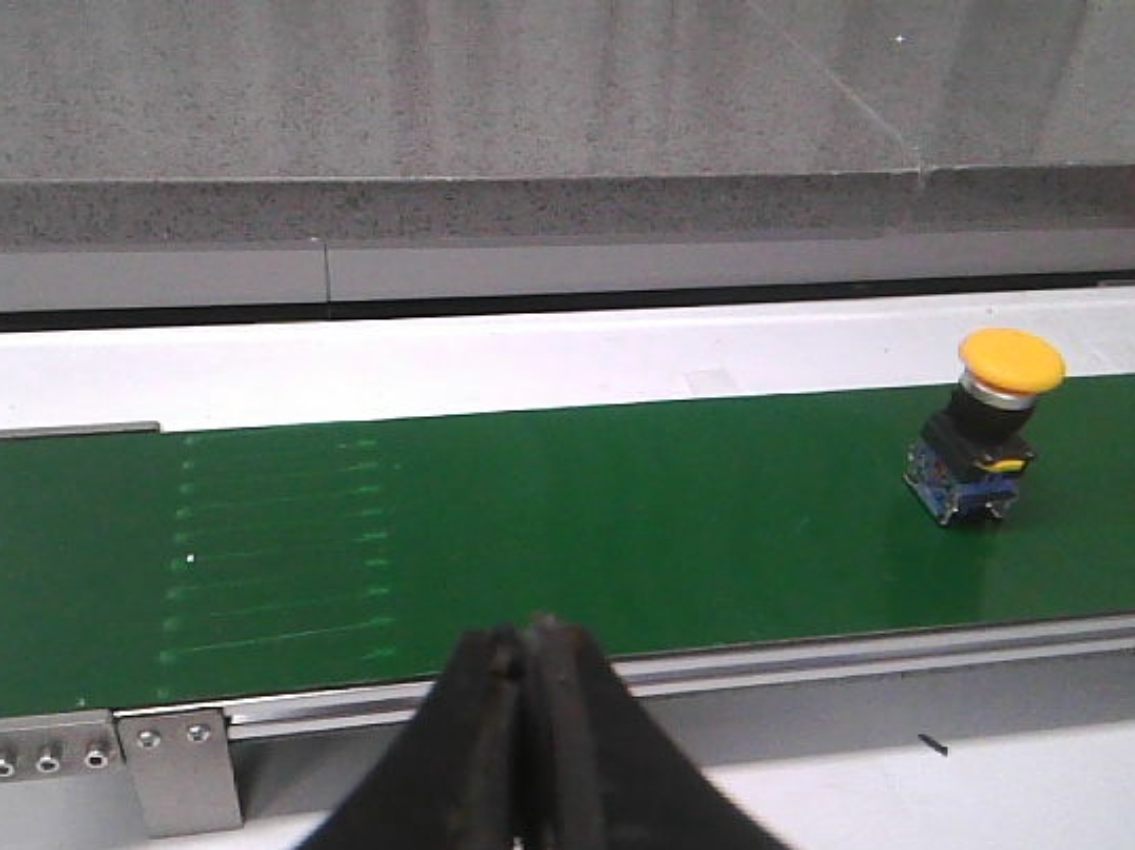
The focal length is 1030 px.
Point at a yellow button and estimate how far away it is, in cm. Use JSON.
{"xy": [1007, 358], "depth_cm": 39.8}
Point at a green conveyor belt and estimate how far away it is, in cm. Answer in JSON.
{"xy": [114, 569], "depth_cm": 38.7}
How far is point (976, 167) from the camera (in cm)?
64.7
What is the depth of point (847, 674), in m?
0.39
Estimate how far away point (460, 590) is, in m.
0.39
